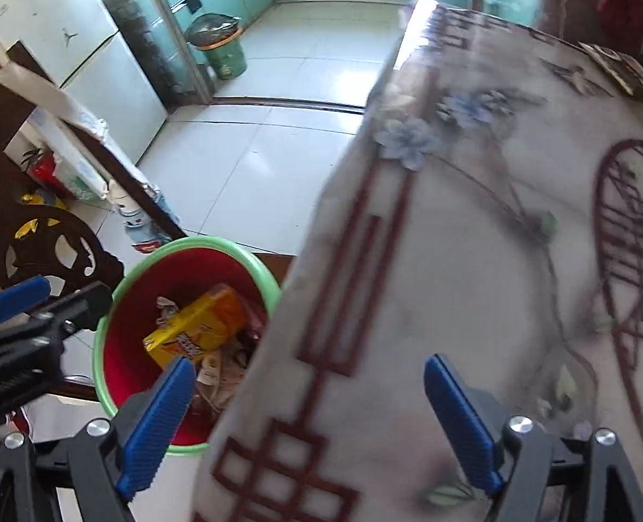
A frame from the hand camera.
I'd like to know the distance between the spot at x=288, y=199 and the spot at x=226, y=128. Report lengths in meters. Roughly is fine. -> Estimated: 0.6 meters.
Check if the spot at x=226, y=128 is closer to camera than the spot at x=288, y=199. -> Nope
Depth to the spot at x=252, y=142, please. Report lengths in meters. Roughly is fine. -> It's roughly 1.4 meters from the lens.
